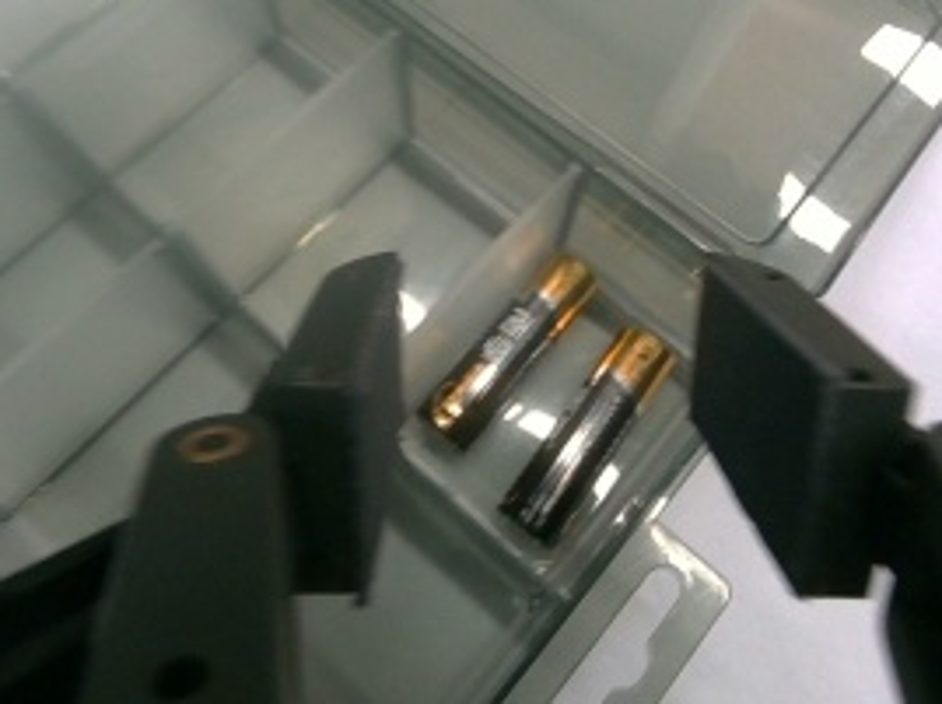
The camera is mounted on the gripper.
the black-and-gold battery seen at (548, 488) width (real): 1.2 centimeters
